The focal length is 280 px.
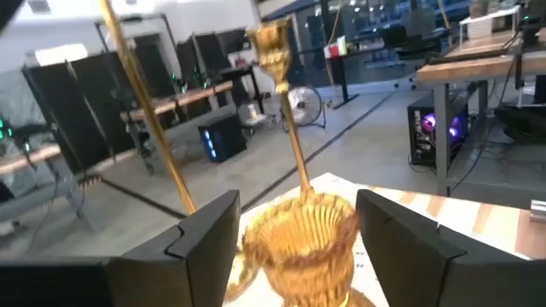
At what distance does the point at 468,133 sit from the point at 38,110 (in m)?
4.31

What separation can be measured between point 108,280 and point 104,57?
418.0 cm

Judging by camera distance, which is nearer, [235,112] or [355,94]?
[235,112]

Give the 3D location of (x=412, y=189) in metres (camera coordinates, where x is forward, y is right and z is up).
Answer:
(1.940, 0.974, -0.240)

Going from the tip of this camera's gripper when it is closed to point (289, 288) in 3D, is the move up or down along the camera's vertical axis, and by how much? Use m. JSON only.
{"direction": "down", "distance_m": 0.035}

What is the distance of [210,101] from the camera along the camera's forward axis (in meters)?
3.64

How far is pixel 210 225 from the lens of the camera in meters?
0.07

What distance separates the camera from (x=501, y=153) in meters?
1.73

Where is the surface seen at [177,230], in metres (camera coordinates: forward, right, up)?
(0.071, -0.025, -0.019)

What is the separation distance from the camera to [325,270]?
10.9 centimetres

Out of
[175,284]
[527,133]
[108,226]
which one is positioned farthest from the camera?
[108,226]

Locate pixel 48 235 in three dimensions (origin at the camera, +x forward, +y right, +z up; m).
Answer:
(2.639, -2.193, -0.775)

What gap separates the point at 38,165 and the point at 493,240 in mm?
2826

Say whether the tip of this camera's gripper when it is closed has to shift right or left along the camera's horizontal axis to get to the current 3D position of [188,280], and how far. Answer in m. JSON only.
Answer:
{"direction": "left", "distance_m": 0.028}

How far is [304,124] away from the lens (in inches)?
146.99

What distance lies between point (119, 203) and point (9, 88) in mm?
1737

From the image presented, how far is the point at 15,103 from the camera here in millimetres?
3023

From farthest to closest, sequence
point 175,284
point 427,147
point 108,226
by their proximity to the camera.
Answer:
point 108,226 > point 427,147 > point 175,284

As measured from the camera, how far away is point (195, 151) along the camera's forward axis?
12.487 feet

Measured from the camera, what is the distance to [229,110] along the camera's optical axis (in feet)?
11.93

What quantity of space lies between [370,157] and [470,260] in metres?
2.64

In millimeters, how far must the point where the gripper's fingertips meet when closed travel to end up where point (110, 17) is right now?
148

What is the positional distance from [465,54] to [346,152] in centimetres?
148.9

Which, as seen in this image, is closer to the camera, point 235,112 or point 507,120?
point 507,120

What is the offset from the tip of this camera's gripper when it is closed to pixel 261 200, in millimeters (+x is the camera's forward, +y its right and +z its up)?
(2204, -120, -358)

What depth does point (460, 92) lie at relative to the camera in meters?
2.03

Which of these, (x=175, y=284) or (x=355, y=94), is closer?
(x=175, y=284)
